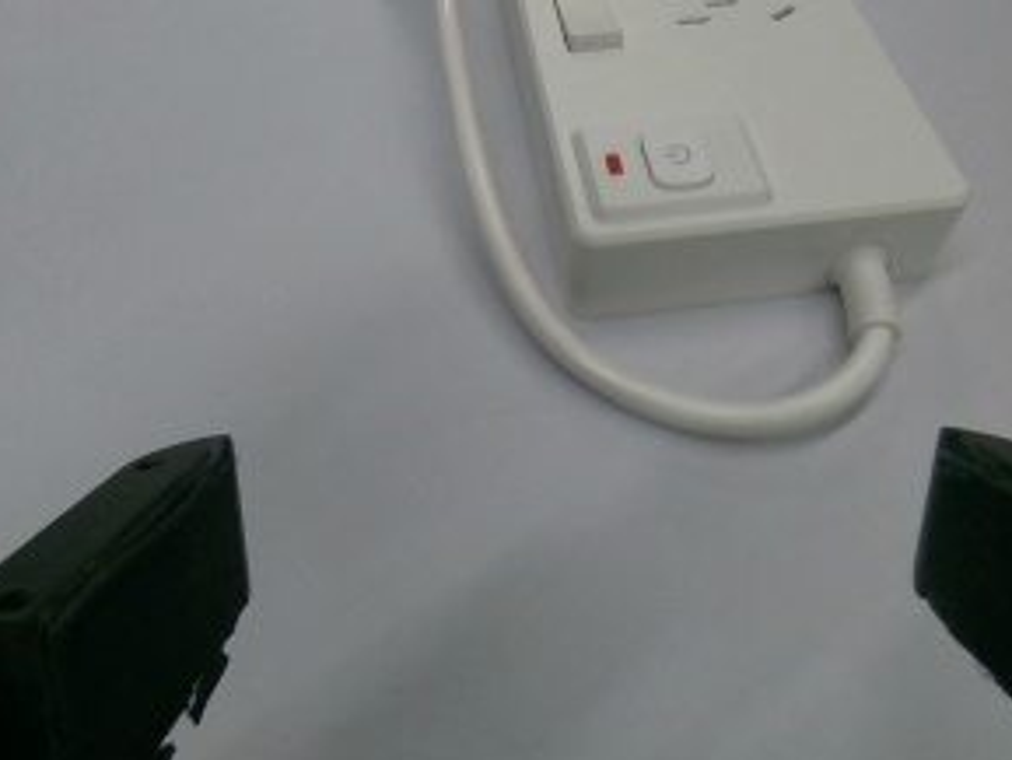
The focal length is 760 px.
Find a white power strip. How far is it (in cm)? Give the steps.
Pixel: (754, 180)
Endpoints: (481, 218), (954, 218)
Size in pixels = 954 - 481 = 473 px
Real size ≈ 10.2 cm
Depth = focal length · real size / size in pixels = 760 · 10.2 / 473 = 16.4 cm
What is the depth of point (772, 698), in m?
0.13
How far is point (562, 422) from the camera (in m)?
0.16
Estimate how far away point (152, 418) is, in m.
0.17
